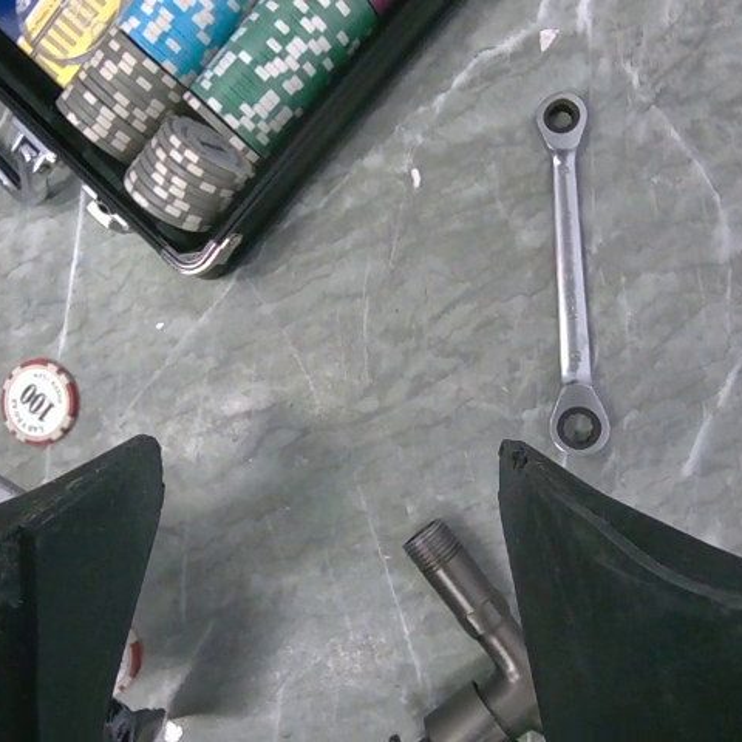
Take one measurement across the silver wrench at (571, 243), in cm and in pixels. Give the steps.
True span ≈ 13.9 cm
Opposite edges: (567, 93), (579, 454)
Span in pixels = √((579 - 567)² + (454 - 93)²) = 361 px
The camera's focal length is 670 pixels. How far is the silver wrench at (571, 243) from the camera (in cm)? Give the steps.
Distance from the camera = focal length · true span / span in pixels = 670 · 13.9 / 361 = 25.8 cm
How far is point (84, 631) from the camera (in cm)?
10.6
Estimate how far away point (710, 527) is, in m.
0.25
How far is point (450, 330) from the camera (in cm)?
27.3
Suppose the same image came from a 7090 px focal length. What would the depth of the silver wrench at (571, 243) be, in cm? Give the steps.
Distance from the camera = focal length · true span / span in pixels = 7090 · 13.9 / 361 = 273.0 cm
